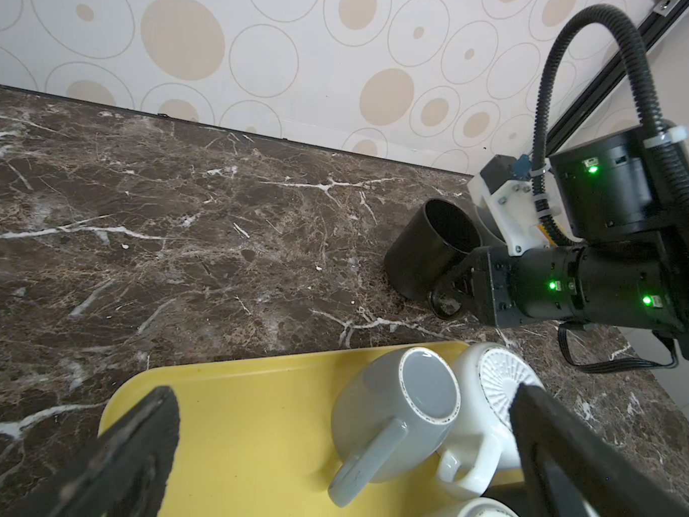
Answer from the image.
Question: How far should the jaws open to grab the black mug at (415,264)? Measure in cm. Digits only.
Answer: 6.6

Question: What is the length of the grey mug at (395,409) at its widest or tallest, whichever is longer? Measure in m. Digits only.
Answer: 0.117

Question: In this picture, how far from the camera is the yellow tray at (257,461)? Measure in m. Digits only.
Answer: 0.265

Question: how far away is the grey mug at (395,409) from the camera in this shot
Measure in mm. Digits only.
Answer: 238

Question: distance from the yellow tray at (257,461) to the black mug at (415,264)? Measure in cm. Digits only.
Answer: 24.0

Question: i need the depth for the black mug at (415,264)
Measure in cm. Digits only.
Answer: 40.1

